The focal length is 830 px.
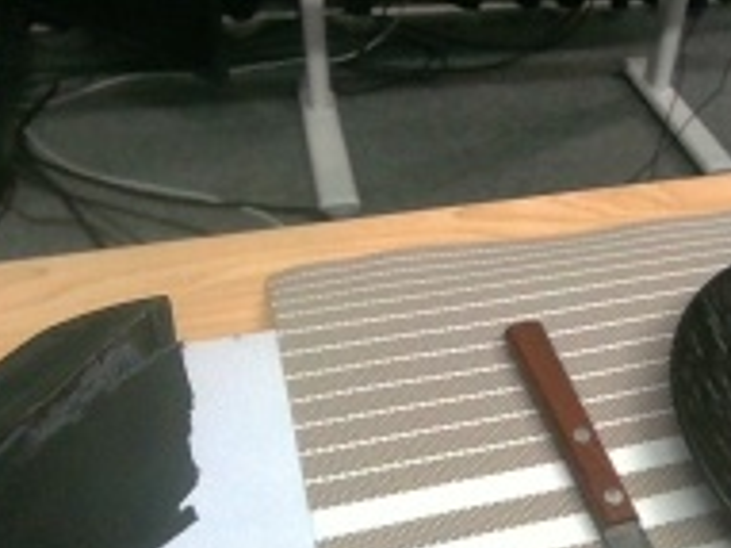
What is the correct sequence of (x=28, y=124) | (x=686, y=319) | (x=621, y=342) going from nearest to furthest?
(x=686, y=319)
(x=621, y=342)
(x=28, y=124)

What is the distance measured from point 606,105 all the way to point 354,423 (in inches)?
67.13

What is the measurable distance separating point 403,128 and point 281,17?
0.584 meters

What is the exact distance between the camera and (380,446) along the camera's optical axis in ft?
0.978

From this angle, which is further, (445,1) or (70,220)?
(445,1)

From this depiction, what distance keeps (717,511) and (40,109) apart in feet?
5.967

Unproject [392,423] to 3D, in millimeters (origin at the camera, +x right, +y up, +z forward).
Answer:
(11, -55, 306)

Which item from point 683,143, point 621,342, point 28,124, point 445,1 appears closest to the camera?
point 621,342

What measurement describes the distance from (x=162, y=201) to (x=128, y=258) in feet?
3.959

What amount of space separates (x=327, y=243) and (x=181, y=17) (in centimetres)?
131.2

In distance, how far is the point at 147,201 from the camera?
159.9 cm

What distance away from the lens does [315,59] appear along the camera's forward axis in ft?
5.600

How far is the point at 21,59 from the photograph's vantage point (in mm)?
1893

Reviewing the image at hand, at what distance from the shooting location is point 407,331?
344mm

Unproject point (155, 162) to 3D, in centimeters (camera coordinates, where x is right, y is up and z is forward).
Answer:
(-39.6, 21.3, 170.1)

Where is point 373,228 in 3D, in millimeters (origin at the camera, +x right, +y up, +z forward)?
(6, 24, 438)

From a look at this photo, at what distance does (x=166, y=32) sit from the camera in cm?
166.0

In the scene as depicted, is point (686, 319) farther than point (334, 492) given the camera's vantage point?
Yes

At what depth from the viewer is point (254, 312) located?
1.261ft

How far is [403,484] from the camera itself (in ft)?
0.933

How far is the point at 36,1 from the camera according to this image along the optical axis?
73.09 inches

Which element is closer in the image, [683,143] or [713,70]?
[683,143]

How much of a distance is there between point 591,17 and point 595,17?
11 millimetres
